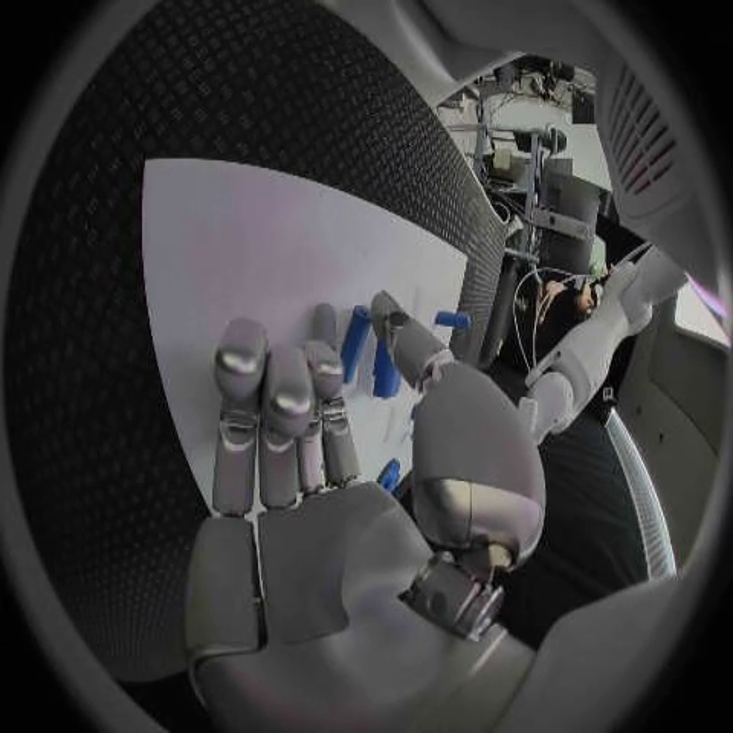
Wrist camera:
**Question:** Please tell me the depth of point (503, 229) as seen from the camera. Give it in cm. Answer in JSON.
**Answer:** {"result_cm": 48.2}

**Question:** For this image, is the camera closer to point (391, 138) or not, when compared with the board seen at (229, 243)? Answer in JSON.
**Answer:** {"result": false}

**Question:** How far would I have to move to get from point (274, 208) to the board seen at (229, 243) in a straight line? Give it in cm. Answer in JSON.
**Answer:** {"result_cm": 2.9}

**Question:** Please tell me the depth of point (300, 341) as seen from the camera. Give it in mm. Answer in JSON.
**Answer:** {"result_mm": 137}

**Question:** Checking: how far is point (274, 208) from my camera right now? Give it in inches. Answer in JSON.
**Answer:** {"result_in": 3.8}

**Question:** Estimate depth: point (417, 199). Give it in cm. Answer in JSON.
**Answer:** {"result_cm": 18.0}

